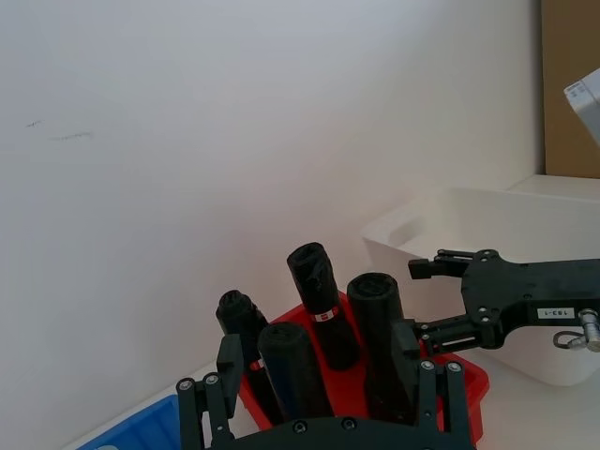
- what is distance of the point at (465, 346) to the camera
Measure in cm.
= 25.8
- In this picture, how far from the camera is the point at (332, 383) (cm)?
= 43.8
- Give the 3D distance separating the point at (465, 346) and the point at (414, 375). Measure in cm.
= 12.8
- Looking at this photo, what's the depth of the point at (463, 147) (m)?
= 0.721
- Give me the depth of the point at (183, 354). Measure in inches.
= 20.4
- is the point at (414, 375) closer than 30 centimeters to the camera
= Yes.
